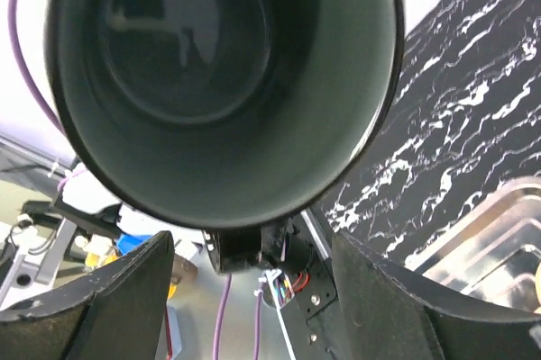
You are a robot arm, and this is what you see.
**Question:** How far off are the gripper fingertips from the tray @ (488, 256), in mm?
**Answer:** Distance from the fingertips to the tray @ (488, 256): 363 millimeters.

